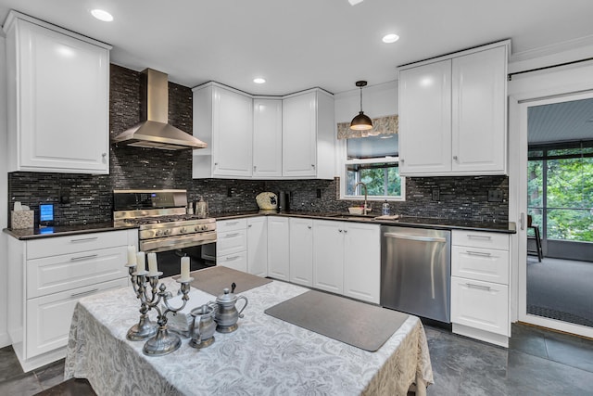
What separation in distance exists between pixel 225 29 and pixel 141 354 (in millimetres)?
2322

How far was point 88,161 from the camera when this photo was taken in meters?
2.54

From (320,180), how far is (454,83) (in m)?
1.98

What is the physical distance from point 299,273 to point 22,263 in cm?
254

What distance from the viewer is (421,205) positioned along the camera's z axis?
3.38m

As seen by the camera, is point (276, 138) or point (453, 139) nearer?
point (453, 139)

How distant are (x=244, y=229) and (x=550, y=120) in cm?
328

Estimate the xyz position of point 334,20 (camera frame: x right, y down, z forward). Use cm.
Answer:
(29, -131, 226)

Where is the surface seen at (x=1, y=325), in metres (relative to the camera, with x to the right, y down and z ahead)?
(-2.34, 1.00, 2.41)

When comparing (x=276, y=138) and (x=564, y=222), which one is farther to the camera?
(x=276, y=138)

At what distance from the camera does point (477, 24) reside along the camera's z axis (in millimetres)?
2293

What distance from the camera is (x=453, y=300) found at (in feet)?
8.53

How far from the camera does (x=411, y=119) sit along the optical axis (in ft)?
9.91

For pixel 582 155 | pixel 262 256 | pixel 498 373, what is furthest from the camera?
pixel 262 256

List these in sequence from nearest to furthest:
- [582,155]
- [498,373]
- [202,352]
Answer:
[202,352], [498,373], [582,155]

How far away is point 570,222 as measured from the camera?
2.68 m

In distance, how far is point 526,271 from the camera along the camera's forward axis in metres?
2.88

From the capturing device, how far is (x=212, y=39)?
255 cm

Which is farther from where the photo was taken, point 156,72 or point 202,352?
point 156,72

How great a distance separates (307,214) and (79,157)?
7.76ft

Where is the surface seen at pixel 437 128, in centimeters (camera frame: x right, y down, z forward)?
(134, -66, 288)

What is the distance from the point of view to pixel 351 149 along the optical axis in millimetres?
4082

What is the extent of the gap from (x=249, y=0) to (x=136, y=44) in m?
1.21
